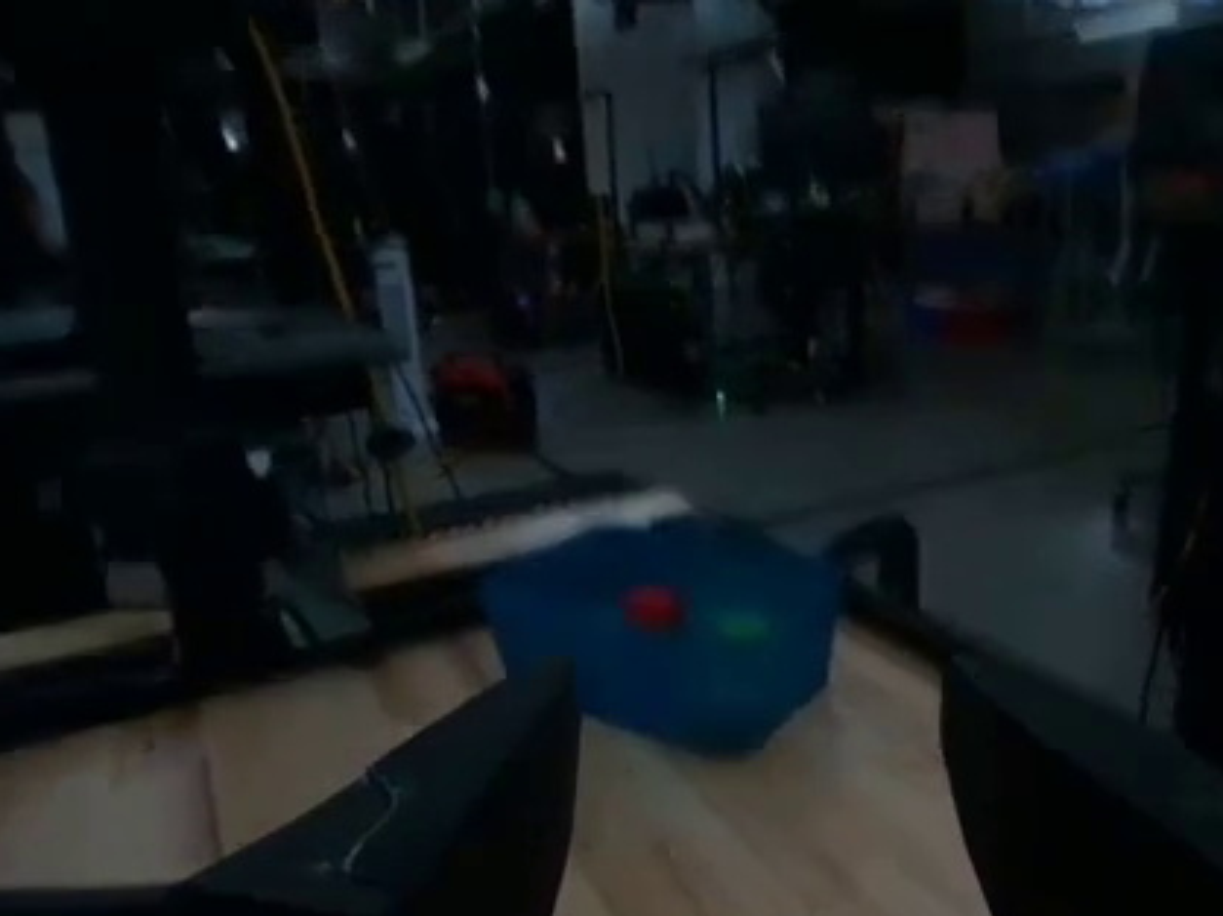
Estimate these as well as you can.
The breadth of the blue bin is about 19.9 cm.
